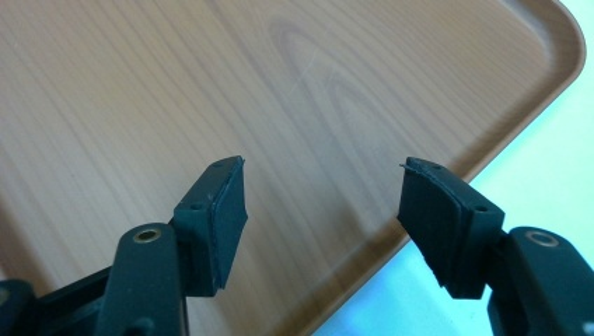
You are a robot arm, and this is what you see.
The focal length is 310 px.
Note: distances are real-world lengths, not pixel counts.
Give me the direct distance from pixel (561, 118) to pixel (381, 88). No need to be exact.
9 cm.
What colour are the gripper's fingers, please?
Black, or very dark.
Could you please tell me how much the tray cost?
I'm sorry, but I can't tell the tray's price from a photo.
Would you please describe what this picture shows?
It shows two dark gripper fingers above an empty tray with a wood-grain pattern and a raised rim, resting on a pale blue-green surface.
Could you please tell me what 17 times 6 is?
17 times 6 is 102.
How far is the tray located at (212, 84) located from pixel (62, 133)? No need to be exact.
7 cm.
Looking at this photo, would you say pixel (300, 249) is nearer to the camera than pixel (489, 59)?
Yes.
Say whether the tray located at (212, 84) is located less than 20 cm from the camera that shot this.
Yes.
